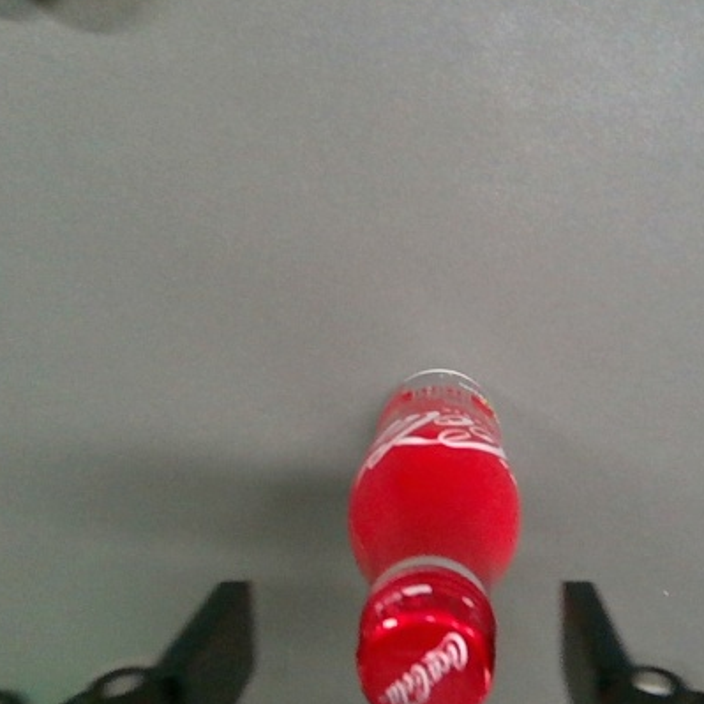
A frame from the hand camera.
how far in front of the tool tip is the coke bottle @ (434, 496), along the approach 0.9 inches
Calculate the end-effector-frame translation, excluding approach, that aligns the gripper with the coke bottle @ (434, 496). 0.3 inches right, 0.7 inches up
